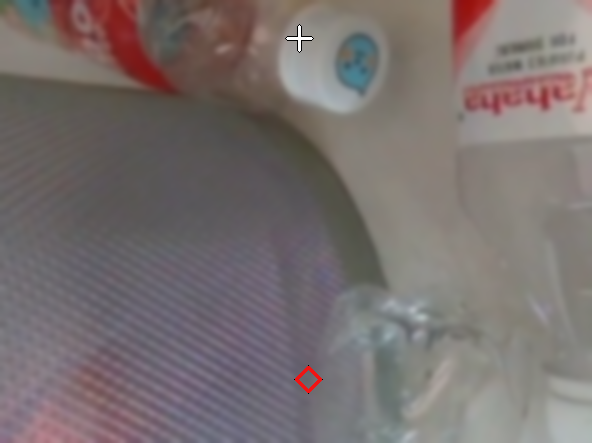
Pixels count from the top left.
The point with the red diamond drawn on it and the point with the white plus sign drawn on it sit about 10.1cm from each other.
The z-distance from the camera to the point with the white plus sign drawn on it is 25.9cm.
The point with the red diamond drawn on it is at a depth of 26.3cm.
